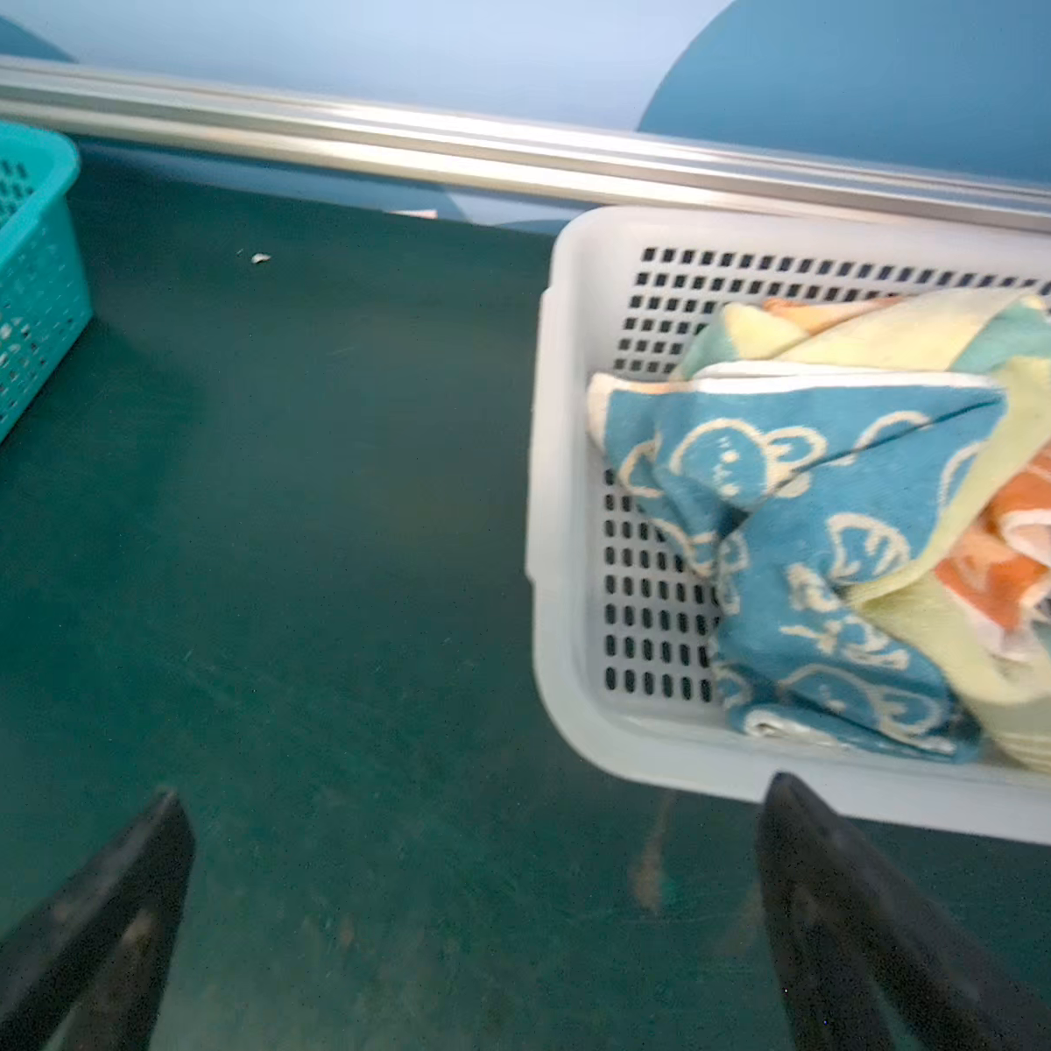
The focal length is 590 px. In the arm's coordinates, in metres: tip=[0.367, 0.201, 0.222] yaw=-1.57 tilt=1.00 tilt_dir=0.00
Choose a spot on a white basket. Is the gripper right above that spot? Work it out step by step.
White basket: at (551, 455)
Where the gripper would land: (443, 847)
Offset right in the image ≈ 0.046 m
Offset up in the image ≈ 0.132 m
Image right, in the arm's axes = (cos(yaw), sin(yaw)) = (cos(-1.57), sin(-1.57)) = (0.001, -1.000)
Image up, in the arm's axes = (-sin(yaw), cos(yaw)) = (1.000, 0.001)
Move = offset right * image right + offset up * image up = 0.046 * (0.001, -1.000) + 0.132 * (1.000, 0.001) = (0.132, -0.046) m
Target = tip + move = (0.367, 0.201) + (0.132, -0.046) = (0.499, 0.155) m
Distance to move = sqrt(0.132^2 + (-0.046)^2) = 0.140 m
Lined up (within 0.02 m)? 0.140 >= 0.02, so no
